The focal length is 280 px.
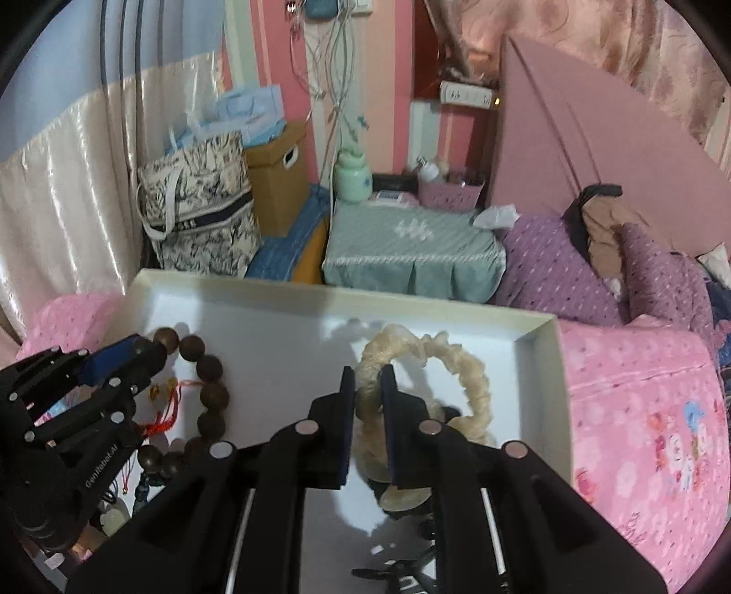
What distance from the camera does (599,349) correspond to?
0.171m

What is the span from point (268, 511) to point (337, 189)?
870 millimetres

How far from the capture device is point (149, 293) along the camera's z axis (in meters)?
0.201

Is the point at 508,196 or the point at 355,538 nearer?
the point at 355,538

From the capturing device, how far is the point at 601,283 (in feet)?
1.790

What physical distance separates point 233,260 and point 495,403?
22.48 inches

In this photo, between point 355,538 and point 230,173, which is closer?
point 355,538

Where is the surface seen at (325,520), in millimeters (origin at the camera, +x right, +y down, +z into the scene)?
(-23, 122, 119)

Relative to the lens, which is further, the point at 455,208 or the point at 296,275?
the point at 455,208

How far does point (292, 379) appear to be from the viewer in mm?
170

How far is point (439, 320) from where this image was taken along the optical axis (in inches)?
6.93

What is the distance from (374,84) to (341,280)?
0.565 metres

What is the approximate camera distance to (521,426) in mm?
146

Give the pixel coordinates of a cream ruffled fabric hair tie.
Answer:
(457, 370)

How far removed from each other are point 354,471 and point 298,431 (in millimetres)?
89

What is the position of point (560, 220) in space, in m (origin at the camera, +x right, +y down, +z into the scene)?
(0.604, -0.246, 0.698)

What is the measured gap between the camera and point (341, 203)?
83.0 centimetres

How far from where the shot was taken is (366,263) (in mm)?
673
